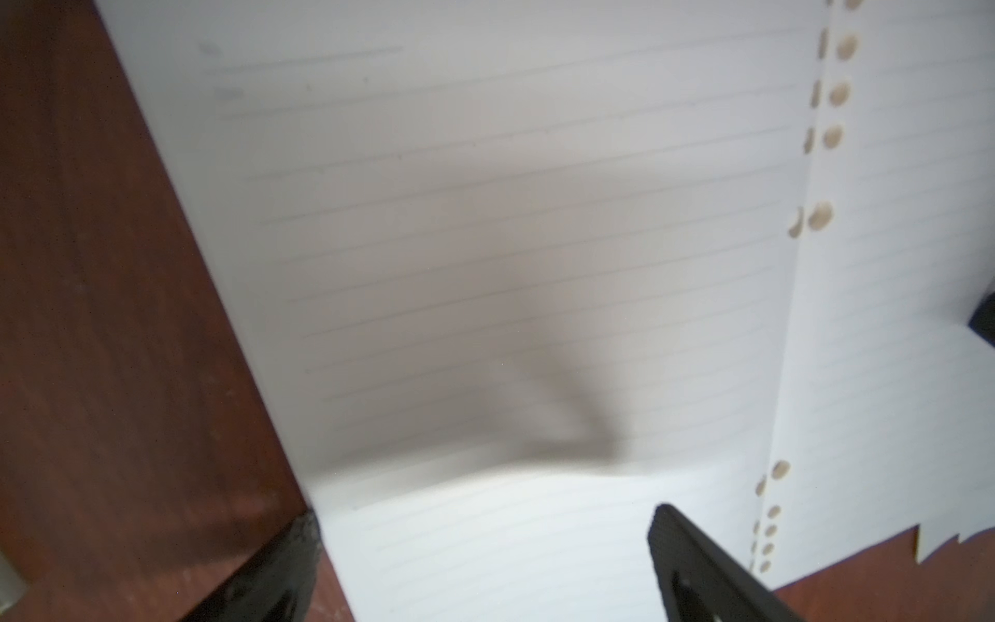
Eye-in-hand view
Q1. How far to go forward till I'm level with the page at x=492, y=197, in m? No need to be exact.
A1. 0.02

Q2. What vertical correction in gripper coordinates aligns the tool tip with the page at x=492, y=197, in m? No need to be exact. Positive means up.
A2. 0.07

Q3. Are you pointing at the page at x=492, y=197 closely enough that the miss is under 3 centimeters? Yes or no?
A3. No

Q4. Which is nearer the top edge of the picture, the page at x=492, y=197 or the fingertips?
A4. The page at x=492, y=197

